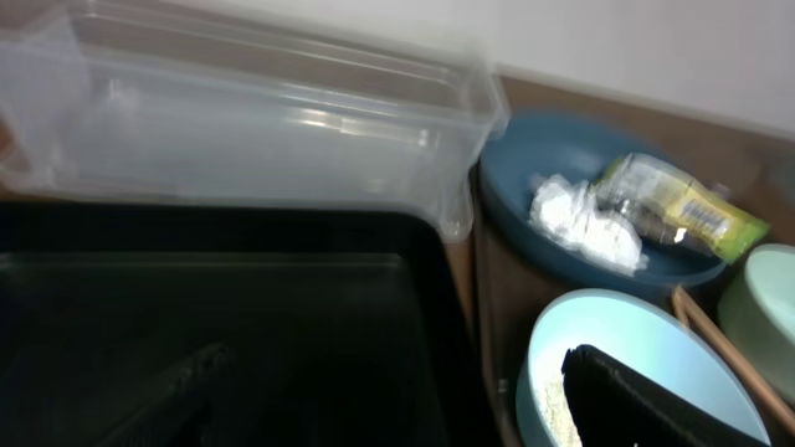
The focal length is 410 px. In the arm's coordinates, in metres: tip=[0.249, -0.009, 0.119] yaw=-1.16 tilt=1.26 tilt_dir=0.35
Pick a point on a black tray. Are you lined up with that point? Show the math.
Black tray: pixel (216, 327)
Where the gripper would land, going straight down: below the image
Error right in the image ≈ -0.077 m
Error up in the image ≈ 0.074 m
Image right, in the arm's axes = (cos(yaw), sin(yaw)) = (cos(-1.16), sin(-1.16)) = (0.399, -0.917)
Image up, in the arm's axes = (-sin(yaw), cos(yaw)) = (0.917, 0.399)
Move = error right × image right + error up × image up = -0.077 × (0.399, -0.917) + 0.074 × (0.917, 0.399) = (0.037, 0.100) m
Target = tip + move = (0.249, -0.009) + (0.037, 0.100) = (0.286, 0.091) m
Distance to move = √(0.037² + 0.100²) = 0.107 m
Lined up (within 0.02 m)? 0.107 ≥ 0.02, so no
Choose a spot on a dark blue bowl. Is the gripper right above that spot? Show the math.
Dark blue bowl: pixel (553, 143)
Where the gripper would land, going straight down: below the image
Error right in the image ≈ 0.166 m
Error up in the image ≈ 0.282 m
Image right, in the arm's axes = (cos(yaw), sin(yaw)) = (cos(-1.16), sin(-1.16)) = (0.399, -0.917)
Image up, in the arm's axes = (-sin(yaw), cos(yaw)) = (0.917, 0.399)
Move = error right × image right + error up × image up = 0.166 × (0.399, -0.917) + 0.282 × (0.917, 0.399) = (0.325, -0.040) m
Target = tip + move = (0.249, -0.009) + (0.325, -0.040) = (0.574, -0.049) m
Distance to move = √(0.325² + (-0.040)²) = 0.327 m
Lined up (within 0.02 m)? 0.327 ≥ 0.02, so no
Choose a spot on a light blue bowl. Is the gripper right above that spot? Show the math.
Light blue bowl: pixel (603, 318)
Where the gripper would land, going straight down: below the image
Error right in the image ≈ 0.145 m
Error up in the image ≈ 0.090 m
Image right, in the arm's axes = (cos(yaw), sin(yaw)) = (cos(-1.16), sin(-1.16)) = (0.399, -0.917)
Image up, in the arm's axes = (-sin(yaw), cos(yaw)) = (0.917, 0.399)
Move = error right × image right + error up × image up = 0.145 × (0.399, -0.917) + 0.090 × (0.917, 0.399) = (0.140, -0.097) m
Target = tip + move = (0.249, -0.009) + (0.140, -0.097) = (0.389, -0.106) m
Distance to move = √(0.140² + (-0.097)²) = 0.170 m
Lined up (within 0.02 m)? 0.170 ≥ 0.02, so no
